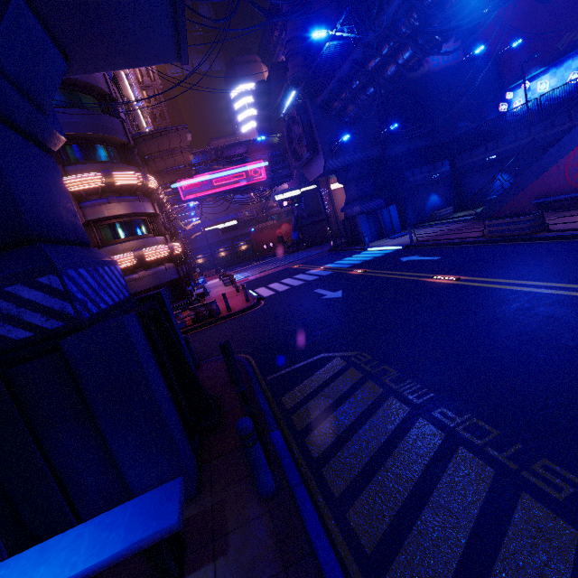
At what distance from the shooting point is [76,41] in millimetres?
5156

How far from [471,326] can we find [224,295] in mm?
11519

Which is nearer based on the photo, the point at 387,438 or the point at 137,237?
the point at 387,438

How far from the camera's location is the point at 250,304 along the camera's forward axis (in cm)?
1573

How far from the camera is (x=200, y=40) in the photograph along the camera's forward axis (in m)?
78.8

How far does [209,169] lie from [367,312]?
37.5 meters

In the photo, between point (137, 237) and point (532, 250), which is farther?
point (137, 237)

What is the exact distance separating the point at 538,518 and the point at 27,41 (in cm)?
891

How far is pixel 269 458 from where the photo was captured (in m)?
4.38

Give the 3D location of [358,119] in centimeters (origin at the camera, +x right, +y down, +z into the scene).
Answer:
(572, -1402, 2392)

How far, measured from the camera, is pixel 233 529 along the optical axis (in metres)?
3.44

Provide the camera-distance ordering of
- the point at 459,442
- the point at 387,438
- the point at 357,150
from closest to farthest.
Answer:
the point at 459,442
the point at 387,438
the point at 357,150

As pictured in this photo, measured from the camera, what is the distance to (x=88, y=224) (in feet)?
55.5

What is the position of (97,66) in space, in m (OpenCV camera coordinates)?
(-3.89, -4.52, 5.86)

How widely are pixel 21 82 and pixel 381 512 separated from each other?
798cm

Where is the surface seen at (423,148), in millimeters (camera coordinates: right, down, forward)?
(13770, -14419, 29672)

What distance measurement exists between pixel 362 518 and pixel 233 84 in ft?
257

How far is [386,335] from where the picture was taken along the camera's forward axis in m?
7.67

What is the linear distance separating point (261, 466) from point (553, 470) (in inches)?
130

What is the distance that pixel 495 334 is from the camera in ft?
20.3

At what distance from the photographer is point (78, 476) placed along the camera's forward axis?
377cm

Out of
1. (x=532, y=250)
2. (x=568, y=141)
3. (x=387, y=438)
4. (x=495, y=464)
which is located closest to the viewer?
(x=495, y=464)

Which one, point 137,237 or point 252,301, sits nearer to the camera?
point 252,301
